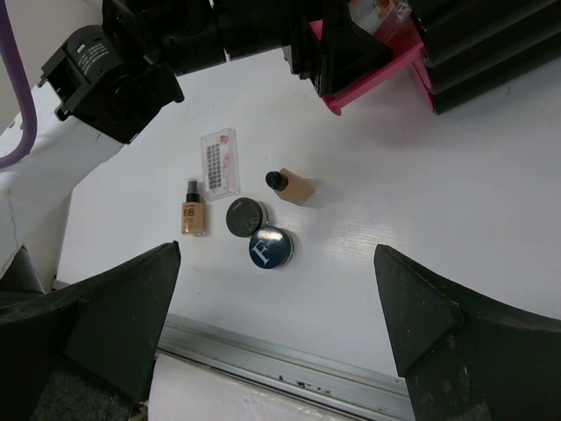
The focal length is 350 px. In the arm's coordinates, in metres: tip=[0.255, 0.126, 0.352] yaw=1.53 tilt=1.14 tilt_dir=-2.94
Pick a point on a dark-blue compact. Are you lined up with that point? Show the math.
Dark-blue compact: pixel (271, 247)
Spot straight below the gripper: (404, 271)
Offset right in the picture ≈ -0.180 m
Offset up in the picture ≈ 0.035 m
Picture right, in the arm's axes = (cos(yaw), sin(yaw)) = (cos(1.53), sin(1.53)) = (0.041, 0.999)
Picture up, in the arm's axes = (-sin(yaw), cos(yaw)) = (-0.999, 0.041)
Move = offset right × picture right + offset up × picture up = -0.180 × (0.041, 0.999) + 0.035 × (-0.999, 0.041) = (-0.042, -0.178) m
Target = tip + move = (0.255, 0.126) + (-0.042, -0.178) = (0.213, -0.052) m
Distance to move = √((-0.042)² + (-0.178)²) = 0.183 m
Lined up (within 0.02 m)? 0.183 ≥ 0.02, so no
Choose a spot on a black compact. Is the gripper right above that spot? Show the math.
Black compact: pixel (245, 217)
Spot straight below the gripper: (404, 271)
Offset right in the picture ≈ -0.222 m
Offset up in the picture ≈ 0.081 m
Picture right, in the arm's axes = (cos(yaw), sin(yaw)) = (cos(1.53), sin(1.53)) = (0.041, 0.999)
Picture up, in the arm's axes = (-sin(yaw), cos(yaw)) = (-0.999, 0.041)
Move = offset right × picture right + offset up × picture up = -0.222 × (0.041, 0.999) + 0.081 × (-0.999, 0.041) = (-0.090, -0.218) m
Target = tip + move = (0.255, 0.126) + (-0.090, -0.218) = (0.165, -0.092) m
Distance to move = √((-0.090)² + (-0.218)²) = 0.236 m
Lined up (within 0.02 m)? 0.236 ≥ 0.02, so no
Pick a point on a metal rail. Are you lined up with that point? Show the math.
Metal rail: pixel (289, 363)
Spot straight below the gripper: (404, 271)
Offset right in the picture ≈ -0.167 m
Offset up in the picture ≈ -0.130 m
Picture right, in the arm's axes = (cos(yaw), sin(yaw)) = (cos(1.53), sin(1.53)) = (0.041, 0.999)
Picture up, in the arm's axes = (-sin(yaw), cos(yaw)) = (-0.999, 0.041)
Move = offset right × picture right + offset up × picture up = -0.167 × (0.041, 0.999) + (-0.130) × (-0.999, 0.041) = (0.123, -0.172) m
Target = tip + move = (0.255, 0.126) + (0.123, -0.172) = (0.378, -0.046) m
Distance to move = √(0.123² + (-0.172)²) = 0.211 m
Lined up (within 0.02 m)? 0.211 ≥ 0.02, so no
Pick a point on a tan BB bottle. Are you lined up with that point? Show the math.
Tan BB bottle: pixel (195, 217)
Spot straight below the gripper: (404, 271)
Offset right in the picture ≈ -0.322 m
Offset up in the picture ≈ 0.090 m
Picture right, in the arm's axes = (cos(yaw), sin(yaw)) = (cos(1.53), sin(1.53)) = (0.041, 0.999)
Picture up, in the arm's axes = (-sin(yaw), cos(yaw)) = (-0.999, 0.041)
Move = offset right × picture right + offset up × picture up = -0.322 × (0.041, 0.999) + 0.090 × (-0.999, 0.041) = (-0.103, -0.318) m
Target = tip + move = (0.255, 0.126) + (-0.103, -0.318) = (0.152, -0.192) m
Distance to move = √((-0.103)² + (-0.318)²) = 0.334 m
Lined up (within 0.02 m)? 0.334 ≥ 0.02, so no
